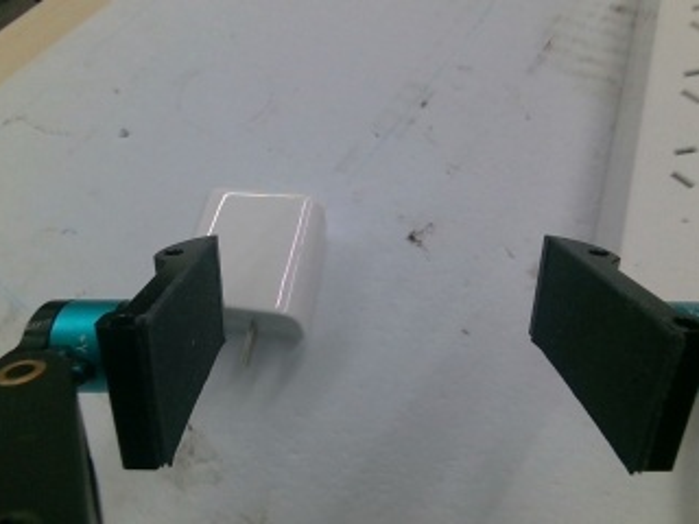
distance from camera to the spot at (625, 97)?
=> ~21.1 cm
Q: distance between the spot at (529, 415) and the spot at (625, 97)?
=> ~14.7 cm
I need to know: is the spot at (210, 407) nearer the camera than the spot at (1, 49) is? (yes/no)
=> Yes
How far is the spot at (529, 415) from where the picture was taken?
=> ~16.3 cm
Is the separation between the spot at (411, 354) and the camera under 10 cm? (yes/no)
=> No
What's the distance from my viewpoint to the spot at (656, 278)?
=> ~15.0 cm
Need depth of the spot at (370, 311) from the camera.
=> ~18.4 cm
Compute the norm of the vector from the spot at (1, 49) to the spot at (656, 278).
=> ~36.5 cm
